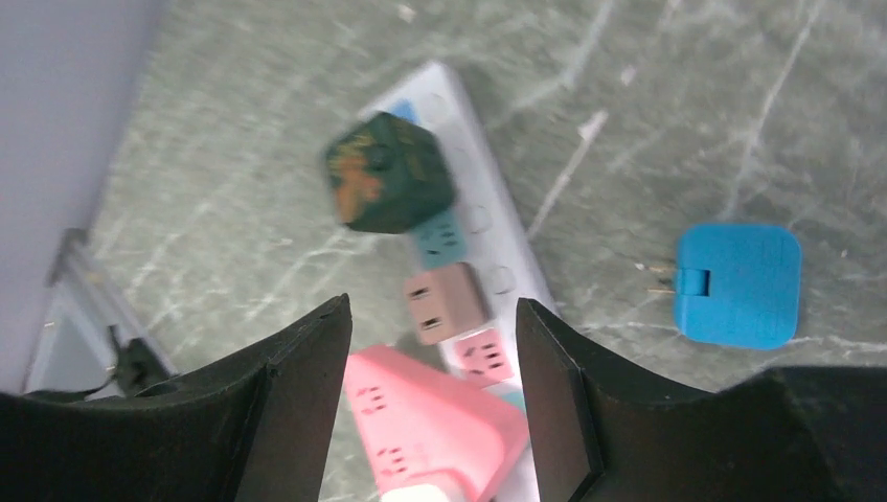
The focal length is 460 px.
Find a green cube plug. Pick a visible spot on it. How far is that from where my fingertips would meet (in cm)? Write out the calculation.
Where the fingertips would meet: pixel (434, 306), depth ~ 14.9 cm
Green cube plug: pixel (386, 164), depth ~ 25.4 cm
Forward = object depth - fingertip depth = 25.4 - 14.9 = 10.5 cm
Right of the fingertips ~ -3.1 cm
Down from the fingertips ~ -6.6 cm
Distance = sqrt(forward**2 + right**2 + down**2) = sqrt(10.5**2 + (-3.1)**2 + (-6.6)**2) = 12.8 cm
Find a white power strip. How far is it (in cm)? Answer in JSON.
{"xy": [429, 98], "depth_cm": 30.9}
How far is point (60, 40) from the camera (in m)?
0.478
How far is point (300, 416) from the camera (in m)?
0.100
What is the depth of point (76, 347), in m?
0.603
